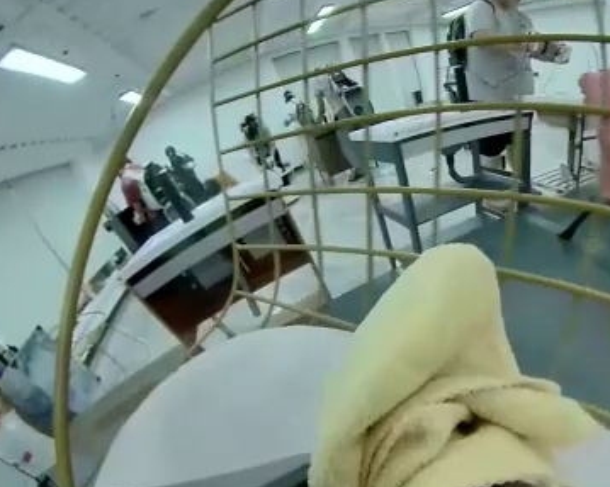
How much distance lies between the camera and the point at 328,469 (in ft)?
0.173

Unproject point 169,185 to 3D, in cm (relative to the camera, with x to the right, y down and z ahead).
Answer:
(-41.0, -18.6, 79.4)

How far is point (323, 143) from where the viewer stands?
11.949ft

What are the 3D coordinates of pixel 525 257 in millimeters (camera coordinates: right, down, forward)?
(821, -2, 756)

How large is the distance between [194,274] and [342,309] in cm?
71.0

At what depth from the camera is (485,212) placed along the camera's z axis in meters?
1.264

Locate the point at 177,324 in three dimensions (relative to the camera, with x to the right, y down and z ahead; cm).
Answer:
(-48.8, 27.6, 92.1)

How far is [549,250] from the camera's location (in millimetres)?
708

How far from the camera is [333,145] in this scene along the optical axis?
3.670m

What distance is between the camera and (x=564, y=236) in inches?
27.57

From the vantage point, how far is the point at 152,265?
810 millimetres

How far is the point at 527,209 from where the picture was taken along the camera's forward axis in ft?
3.265

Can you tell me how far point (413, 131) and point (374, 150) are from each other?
19.2 cm

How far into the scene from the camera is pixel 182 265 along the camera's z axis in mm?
819
